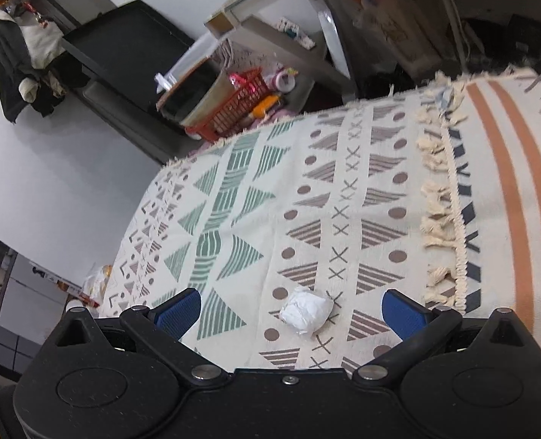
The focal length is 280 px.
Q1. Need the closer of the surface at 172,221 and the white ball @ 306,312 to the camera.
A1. white ball @ 306,312

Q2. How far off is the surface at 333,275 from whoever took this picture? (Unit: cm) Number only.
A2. 26.9

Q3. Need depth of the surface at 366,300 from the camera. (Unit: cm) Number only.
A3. 23.7

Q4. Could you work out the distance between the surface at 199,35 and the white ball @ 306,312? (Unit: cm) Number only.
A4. 93.1

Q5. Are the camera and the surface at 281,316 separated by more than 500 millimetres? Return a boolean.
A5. False

